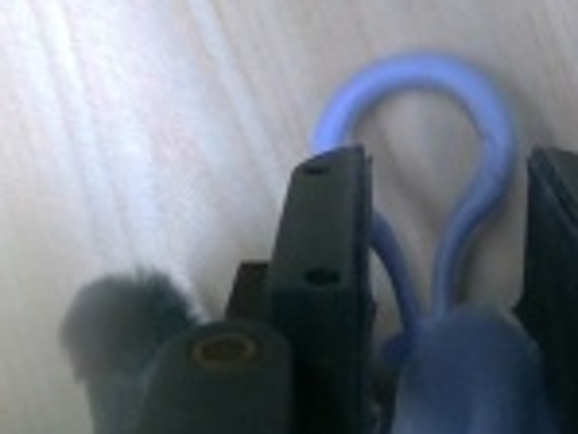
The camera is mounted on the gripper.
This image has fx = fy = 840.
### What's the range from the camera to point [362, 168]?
0.093m

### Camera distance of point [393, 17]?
0.117m

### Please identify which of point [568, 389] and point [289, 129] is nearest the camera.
Point [568, 389]

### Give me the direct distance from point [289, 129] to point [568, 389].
0.060m

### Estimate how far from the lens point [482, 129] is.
0.114m

